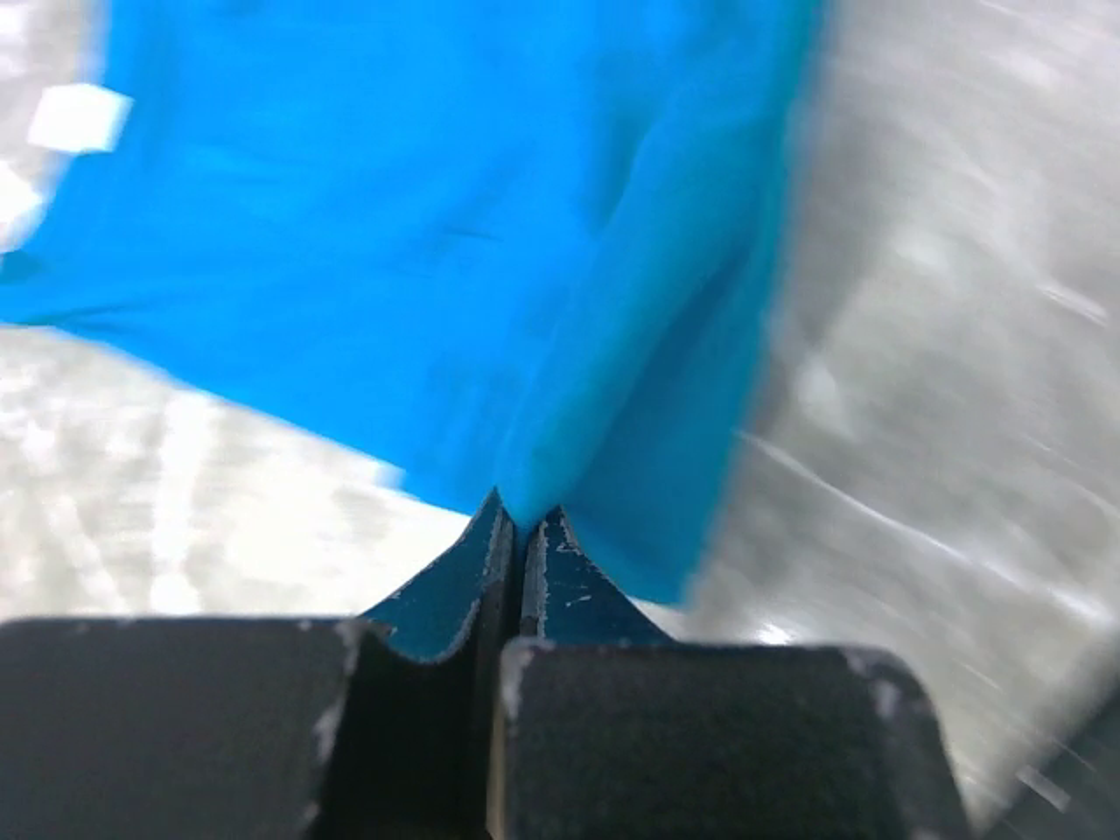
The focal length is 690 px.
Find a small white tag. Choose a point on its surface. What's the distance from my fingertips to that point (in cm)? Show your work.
Where the fingertips would meet: at (530, 506), depth: about 14.9 cm
Small white tag: at (79, 118), depth: about 30.7 cm
Ahead = object depth - fingertip depth = 30.7 - 14.9 = 15.8 cm
Right of the fingertips: about -21.1 cm
Down from the fingertips: about -15.7 cm
Distance = sqrt(ahead^2 + right^2 + down^2) = sqrt(15.8^2 + (-21.1)^2 + (-15.7)^2) = 30.7 cm
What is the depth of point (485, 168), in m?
0.255
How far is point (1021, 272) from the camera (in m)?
0.219
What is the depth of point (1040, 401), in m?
0.215
